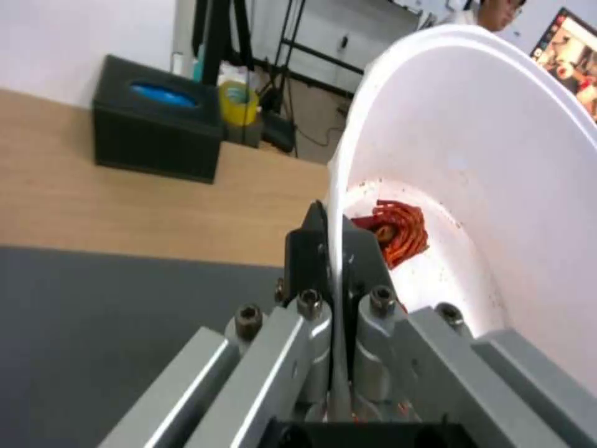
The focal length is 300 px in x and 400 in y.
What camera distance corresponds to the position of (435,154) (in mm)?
213

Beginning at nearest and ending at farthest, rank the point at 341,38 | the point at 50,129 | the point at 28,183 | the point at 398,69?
the point at 398,69
the point at 28,183
the point at 50,129
the point at 341,38

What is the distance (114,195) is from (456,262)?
0.509 meters

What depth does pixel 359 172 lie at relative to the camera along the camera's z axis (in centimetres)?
20.0

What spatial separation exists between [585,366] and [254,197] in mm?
529

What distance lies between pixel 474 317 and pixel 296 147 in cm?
220.8

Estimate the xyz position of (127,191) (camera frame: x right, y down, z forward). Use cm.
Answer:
(-29.0, -4.4, 51.3)

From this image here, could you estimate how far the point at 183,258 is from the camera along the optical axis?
1.592 feet

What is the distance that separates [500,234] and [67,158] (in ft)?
2.012

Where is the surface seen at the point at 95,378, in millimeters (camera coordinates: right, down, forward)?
(-239, 135, 352)

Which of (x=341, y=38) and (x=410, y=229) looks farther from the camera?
(x=341, y=38)

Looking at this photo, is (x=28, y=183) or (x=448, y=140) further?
(x=28, y=183)

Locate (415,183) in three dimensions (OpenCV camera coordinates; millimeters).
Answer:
(88, -24, 224)

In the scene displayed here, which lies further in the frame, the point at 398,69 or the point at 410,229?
the point at 410,229

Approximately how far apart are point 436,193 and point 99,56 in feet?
1.918

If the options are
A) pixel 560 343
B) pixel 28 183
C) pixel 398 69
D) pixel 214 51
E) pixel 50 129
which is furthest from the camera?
pixel 214 51

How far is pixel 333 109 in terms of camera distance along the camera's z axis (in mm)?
2986

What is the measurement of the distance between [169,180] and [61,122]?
205 mm

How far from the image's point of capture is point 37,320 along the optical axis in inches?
14.18

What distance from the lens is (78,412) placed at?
330mm

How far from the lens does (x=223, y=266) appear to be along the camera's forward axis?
0.506 m

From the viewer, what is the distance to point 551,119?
18.6 cm

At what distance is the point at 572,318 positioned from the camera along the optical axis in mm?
191
